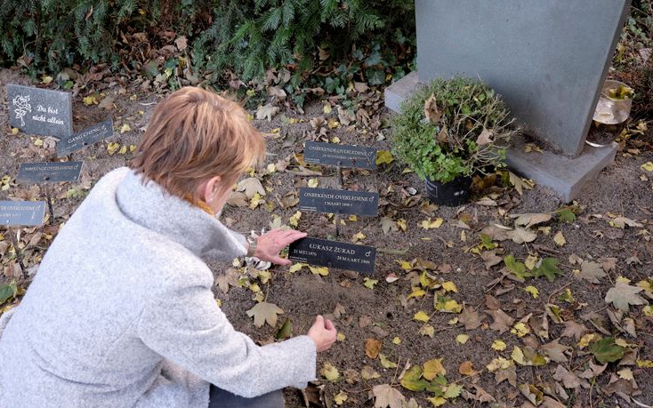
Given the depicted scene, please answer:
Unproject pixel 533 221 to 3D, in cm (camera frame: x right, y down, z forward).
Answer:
(115, 10, 355)

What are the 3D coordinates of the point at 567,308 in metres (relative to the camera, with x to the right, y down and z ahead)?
(1.18, 0.51, 3.16)

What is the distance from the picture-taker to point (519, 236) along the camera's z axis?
3473 millimetres

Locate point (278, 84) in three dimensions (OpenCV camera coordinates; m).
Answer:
(-0.36, -0.89, 4.60)

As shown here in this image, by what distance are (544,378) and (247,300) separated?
1469mm

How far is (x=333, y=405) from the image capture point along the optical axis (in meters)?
2.83

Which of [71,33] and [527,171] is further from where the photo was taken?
[71,33]

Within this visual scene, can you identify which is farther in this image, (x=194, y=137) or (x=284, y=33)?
(x=284, y=33)

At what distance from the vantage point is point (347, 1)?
3.83m

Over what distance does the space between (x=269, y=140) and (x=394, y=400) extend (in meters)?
2.09

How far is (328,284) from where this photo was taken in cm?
334

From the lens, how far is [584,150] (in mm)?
3861

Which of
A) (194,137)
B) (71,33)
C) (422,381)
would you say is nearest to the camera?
(194,137)

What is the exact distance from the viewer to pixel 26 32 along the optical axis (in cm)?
485

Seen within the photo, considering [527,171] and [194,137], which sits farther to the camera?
[527,171]

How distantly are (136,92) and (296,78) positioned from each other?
1333mm

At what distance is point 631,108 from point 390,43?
5.52ft

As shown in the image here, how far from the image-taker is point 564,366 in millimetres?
2912

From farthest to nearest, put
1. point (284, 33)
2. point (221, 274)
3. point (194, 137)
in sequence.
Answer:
point (284, 33)
point (221, 274)
point (194, 137)

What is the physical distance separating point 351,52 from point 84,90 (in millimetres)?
2150

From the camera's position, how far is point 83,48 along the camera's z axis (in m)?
4.72

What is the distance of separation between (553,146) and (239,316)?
7.09 feet

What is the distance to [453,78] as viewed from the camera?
3780 millimetres
